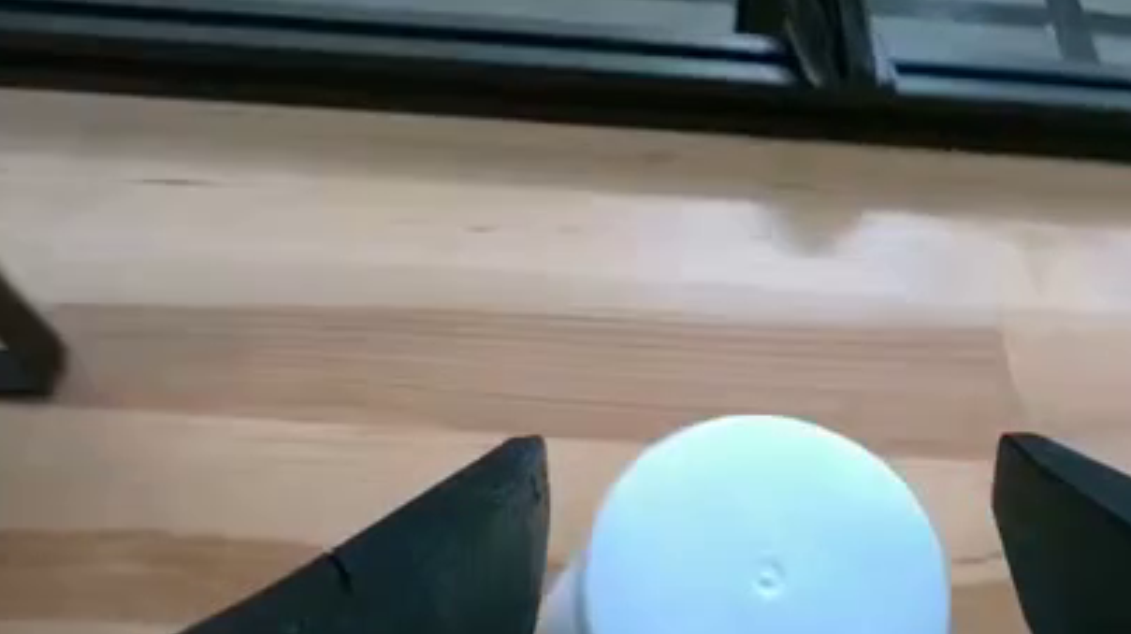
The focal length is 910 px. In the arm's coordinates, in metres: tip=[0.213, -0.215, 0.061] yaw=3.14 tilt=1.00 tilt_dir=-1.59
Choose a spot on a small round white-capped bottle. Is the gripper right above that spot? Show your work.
Small round white-capped bottle: at (764, 604)
Going straight down, the gripper lands at: (781, 496)
Offset right in the picture ≈ -0.003 m
Offset up in the picture ≈ -0.014 m
Picture right, in the arm's axes = (cos(yaw), sin(yaw)) = (cos(3.14), sin(3.14)) = (-1.000, 0.002)
Picture up, in the arm's axes = (-sin(yaw), cos(yaw)) = (-0.002, -1.000)
Move = offset right * picture right + offset up * picture up = -0.003 * (-1.000, 0.002) + (-0.014) * (-0.002, -1.000) = (0.003, 0.014) m
New position = tip + move = (0.213, -0.215) + (0.003, 0.014) = (0.216, -0.201) m
Distance to move = sqrt(0.003^2 + 0.014^2) = 0.014 m
Lined up (within 0.02 m)? 0.014 < 0.02, so yes
